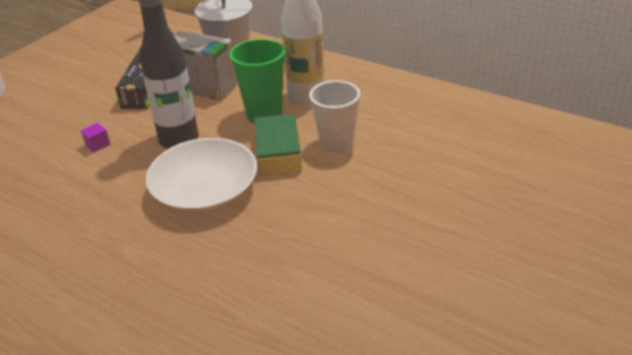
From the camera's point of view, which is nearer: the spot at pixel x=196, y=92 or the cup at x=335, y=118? the cup at x=335, y=118
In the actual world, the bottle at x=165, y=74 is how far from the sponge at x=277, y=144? 0.176 m
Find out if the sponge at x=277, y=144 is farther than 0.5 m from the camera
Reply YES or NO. YES
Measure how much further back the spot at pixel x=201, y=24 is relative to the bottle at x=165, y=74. 0.226 m
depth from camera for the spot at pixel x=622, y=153 0.902 m
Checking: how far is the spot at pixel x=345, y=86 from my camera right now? 0.924 m
